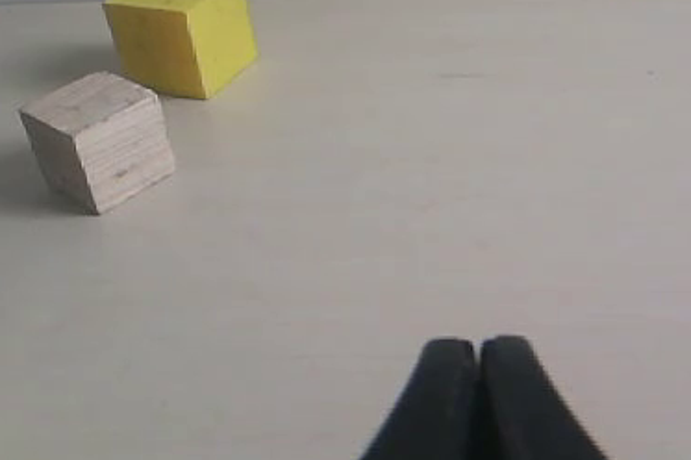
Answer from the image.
Splitting the image down the middle and listing items per half, on which half's list, right or left, does the large pale wood cube located at x=95, y=132 appear?
A. left B. right
Answer:
A
With x growing to the right, is centre_x minus the large pale wood cube located at x=95, y=132's x greater than zero?
A. yes B. no
Answer:
A
